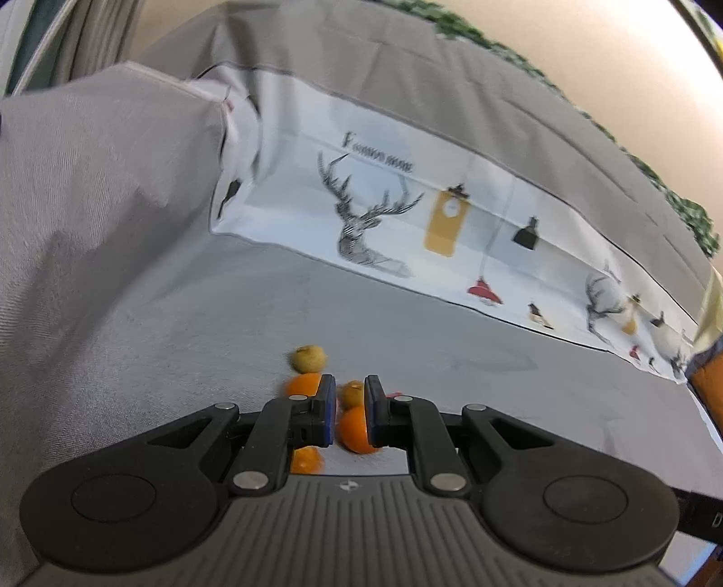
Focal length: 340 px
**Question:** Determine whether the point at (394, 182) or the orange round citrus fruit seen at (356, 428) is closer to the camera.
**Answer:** orange round citrus fruit seen at (356, 428)

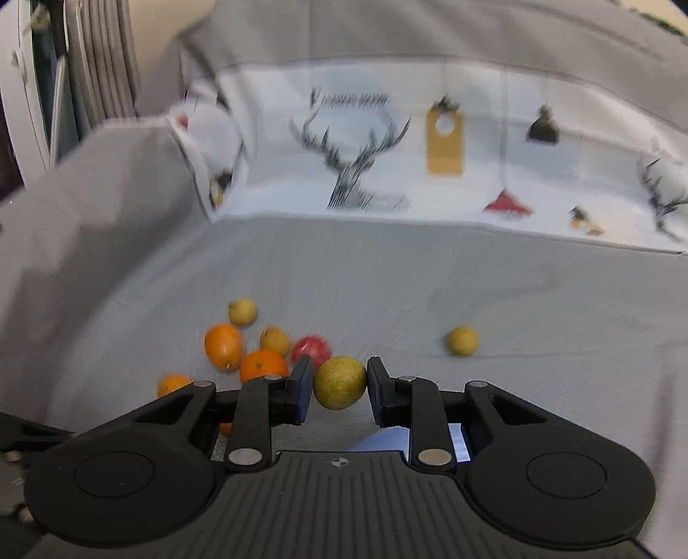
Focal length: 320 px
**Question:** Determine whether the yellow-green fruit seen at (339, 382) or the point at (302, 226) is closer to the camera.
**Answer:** yellow-green fruit seen at (339, 382)

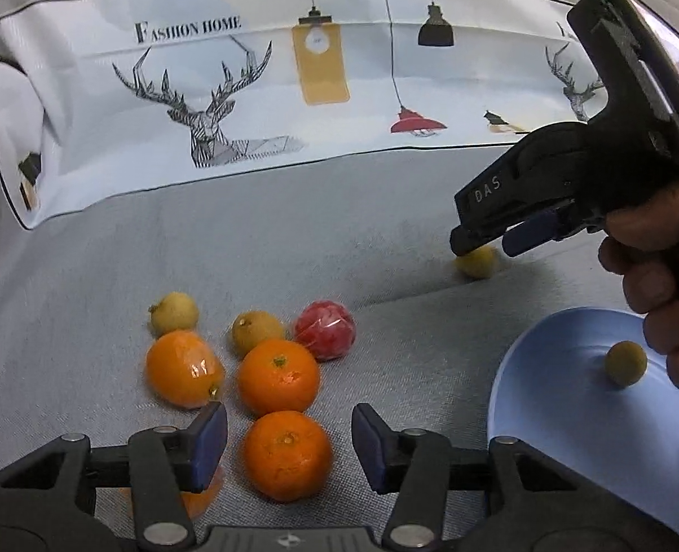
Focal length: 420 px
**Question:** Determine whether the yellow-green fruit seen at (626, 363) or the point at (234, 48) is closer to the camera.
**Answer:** yellow-green fruit seen at (626, 363)

